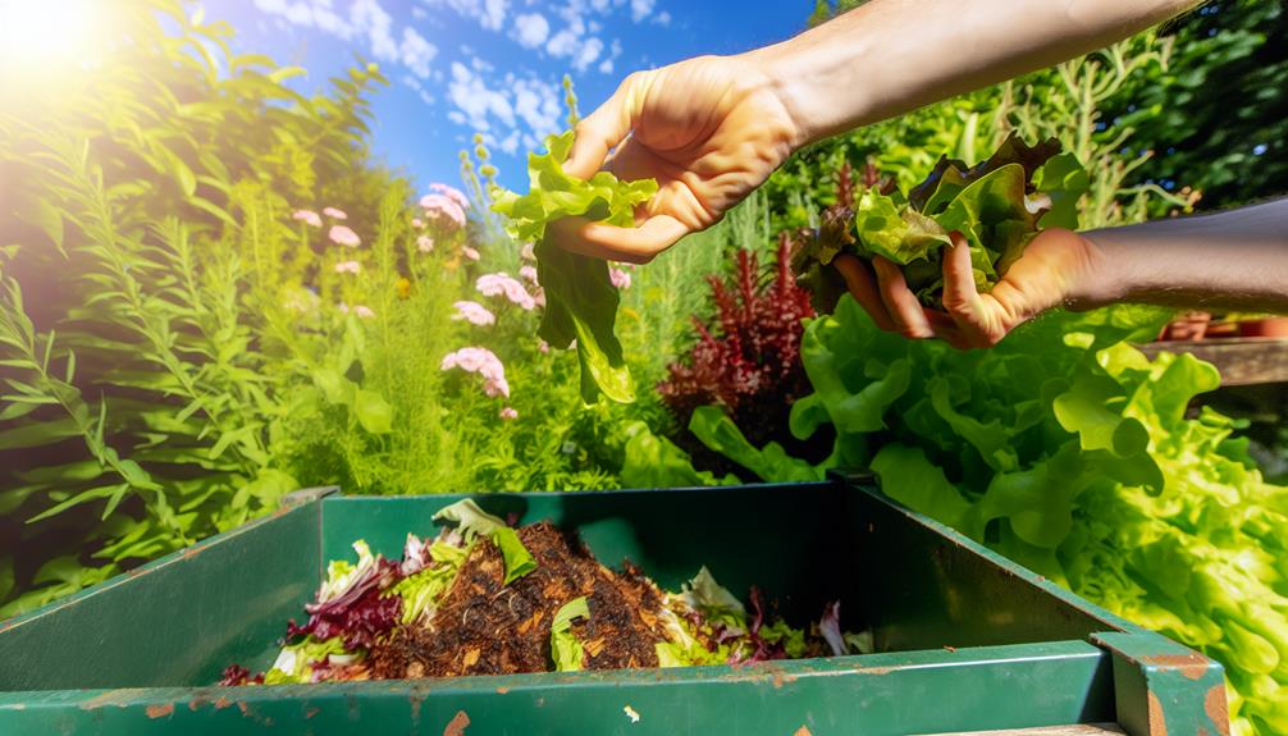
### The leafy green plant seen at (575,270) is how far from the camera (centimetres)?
53.4

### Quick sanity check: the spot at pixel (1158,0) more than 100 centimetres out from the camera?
nope

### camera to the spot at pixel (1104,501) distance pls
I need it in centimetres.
63.2

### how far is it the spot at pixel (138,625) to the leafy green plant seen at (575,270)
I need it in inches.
14.3

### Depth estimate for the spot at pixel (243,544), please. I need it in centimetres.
52.5

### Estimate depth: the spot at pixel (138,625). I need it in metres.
0.453

